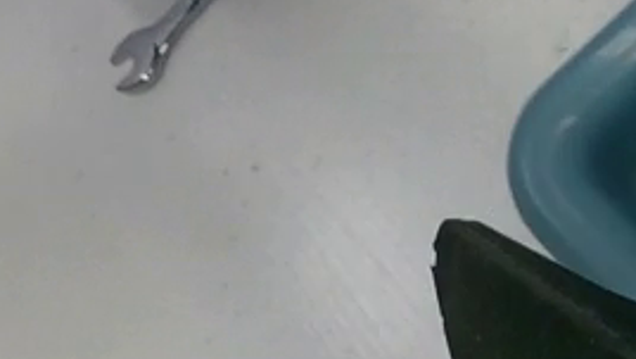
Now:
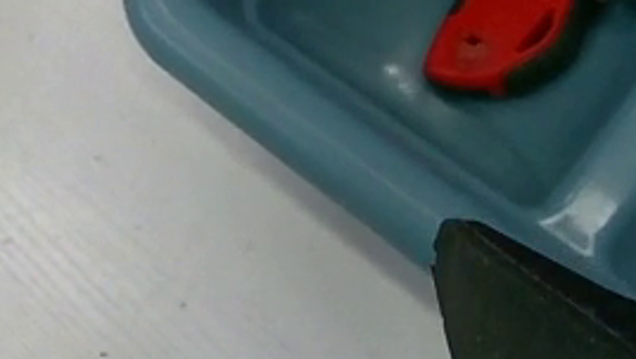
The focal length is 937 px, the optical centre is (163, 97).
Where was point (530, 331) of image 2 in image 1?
on the gripper
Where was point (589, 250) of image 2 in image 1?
out of view
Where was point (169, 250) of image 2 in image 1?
out of view
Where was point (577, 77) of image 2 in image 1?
out of view
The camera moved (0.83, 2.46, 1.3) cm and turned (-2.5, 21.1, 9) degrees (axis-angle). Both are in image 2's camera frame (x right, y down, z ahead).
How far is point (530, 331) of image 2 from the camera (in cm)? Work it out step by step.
Same point in image 1: it moves with the camera, so can't triangulate
Depth by eye ≈ 11.1 cm
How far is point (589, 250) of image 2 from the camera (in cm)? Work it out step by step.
Same point in image 1: out of view, so can't triangulate
Depth by eye ≈ 24.1 cm
